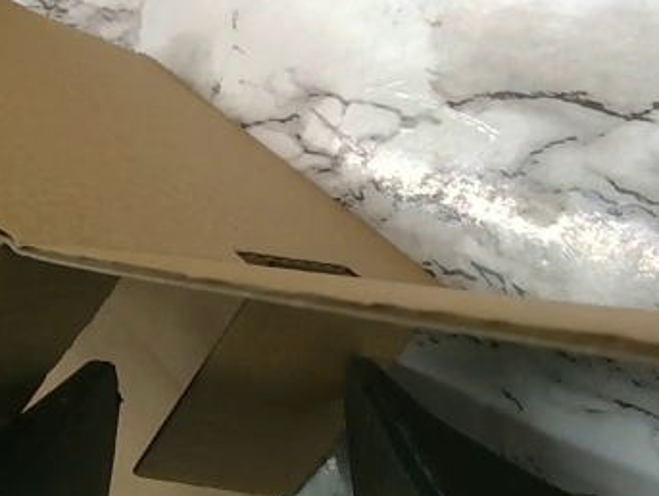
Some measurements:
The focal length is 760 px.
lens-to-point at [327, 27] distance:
17.3 centimeters
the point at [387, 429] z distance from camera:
10.6 centimeters
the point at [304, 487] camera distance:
15.9 centimeters
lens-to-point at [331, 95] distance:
17.0 centimeters
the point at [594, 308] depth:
7.6 centimeters
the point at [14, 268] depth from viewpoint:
7.8 centimeters
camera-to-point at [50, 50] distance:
14.8 centimeters
